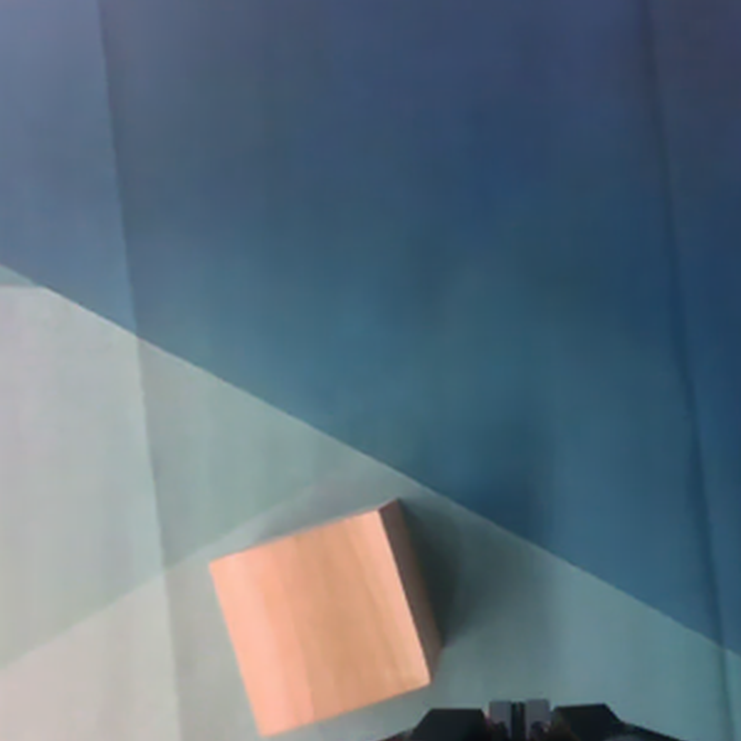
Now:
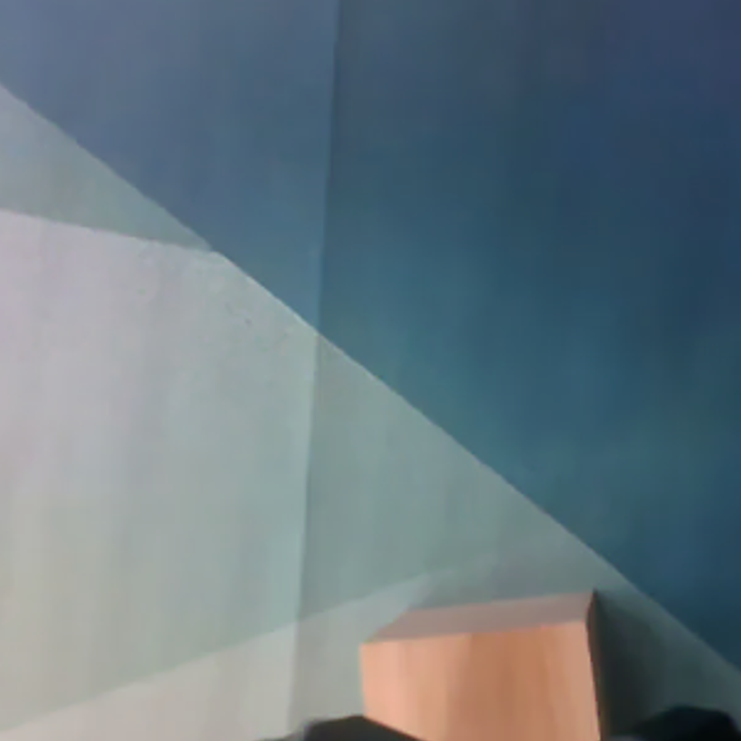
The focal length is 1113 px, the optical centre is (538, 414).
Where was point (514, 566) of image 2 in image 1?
[331, 491]
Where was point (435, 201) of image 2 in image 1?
[213, 214]
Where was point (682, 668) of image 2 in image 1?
[475, 543]
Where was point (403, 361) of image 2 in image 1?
[211, 347]
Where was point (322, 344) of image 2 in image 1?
[141, 345]
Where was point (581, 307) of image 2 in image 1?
[346, 279]
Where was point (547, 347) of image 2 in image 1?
[324, 315]
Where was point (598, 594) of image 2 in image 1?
[402, 500]
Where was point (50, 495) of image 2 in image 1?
out of view
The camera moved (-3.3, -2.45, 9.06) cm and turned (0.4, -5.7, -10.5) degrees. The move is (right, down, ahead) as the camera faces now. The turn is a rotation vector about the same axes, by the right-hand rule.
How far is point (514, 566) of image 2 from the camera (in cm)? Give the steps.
Match in image 1: (331, 491)
Lens distortion: small
Corrected for the turn = (331, 491) rotated by (-0.4, 5.7, 10.5) degrees = (432, 469)
Shift in y = 469 - 566 = -97 px
Pixels from centre = 469 - 414 = 55 px
Depth = (focal length × move down - pixels from centre × move ahead) / shift = (1113 × (-2.45) - 55 × 9.06) / (-97) = (-2726.85 - 498.3) / (-97) = -3225.15 / (-97) = 33.2 cm
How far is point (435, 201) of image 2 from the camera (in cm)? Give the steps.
Match in image 1: (213, 214)
Lens distortion: small
Corrected for the turn = (213, 214) rotated by (-0.4, 5.7, 10.5) degrees = (370, 182)
Shift in x = 370 - 435 = -65 px
Pixels from centre = 370 - 538 = -168 px
Depth = (focal length × move right - pixels from centre × move ahead) / shift = (1113 × (-3.3) - (-168) × 9.06) / (-65) = (-3672.9 - (-1522.08)) / (-65) = -2150.82 / (-65) = 33.1 cm
